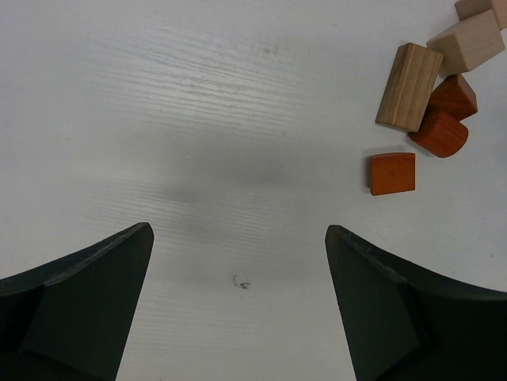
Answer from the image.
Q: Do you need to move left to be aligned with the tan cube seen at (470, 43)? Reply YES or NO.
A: NO.
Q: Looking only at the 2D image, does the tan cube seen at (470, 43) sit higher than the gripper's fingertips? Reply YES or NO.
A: YES.
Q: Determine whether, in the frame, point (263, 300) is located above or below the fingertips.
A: Below.
